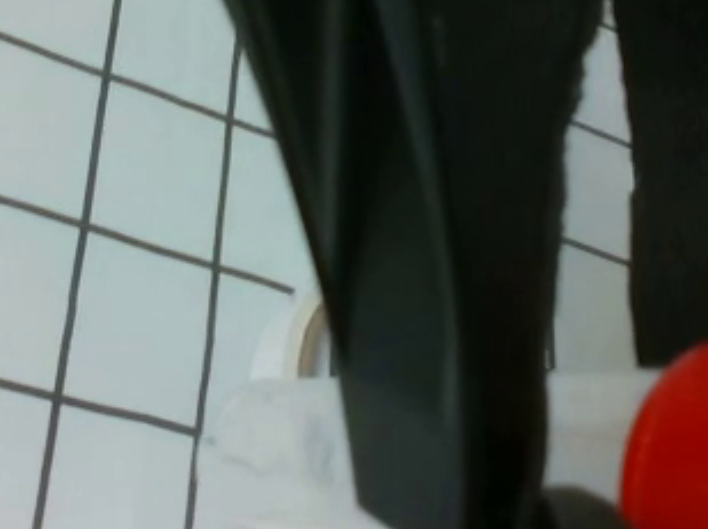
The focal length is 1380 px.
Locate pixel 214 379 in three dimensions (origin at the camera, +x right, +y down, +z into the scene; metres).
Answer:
(-0.039, 0.032, 0.382)

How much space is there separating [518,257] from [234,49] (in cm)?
32.6

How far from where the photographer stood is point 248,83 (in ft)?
1.374

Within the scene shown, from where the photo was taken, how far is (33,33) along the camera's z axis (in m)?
0.383

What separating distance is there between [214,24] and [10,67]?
2.76 inches

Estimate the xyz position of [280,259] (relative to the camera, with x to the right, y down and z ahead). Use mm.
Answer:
(-21, -1, 405)

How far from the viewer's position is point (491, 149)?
9.9cm

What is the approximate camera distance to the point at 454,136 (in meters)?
0.097

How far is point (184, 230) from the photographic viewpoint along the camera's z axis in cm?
39.0

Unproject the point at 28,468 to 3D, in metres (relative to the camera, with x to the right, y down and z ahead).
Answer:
(-0.081, 0.051, 0.344)

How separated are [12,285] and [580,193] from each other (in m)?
0.217

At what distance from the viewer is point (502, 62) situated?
0.096m

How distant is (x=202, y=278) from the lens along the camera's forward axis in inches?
15.34

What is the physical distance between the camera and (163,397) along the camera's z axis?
14.63 inches

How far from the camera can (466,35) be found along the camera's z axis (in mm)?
94
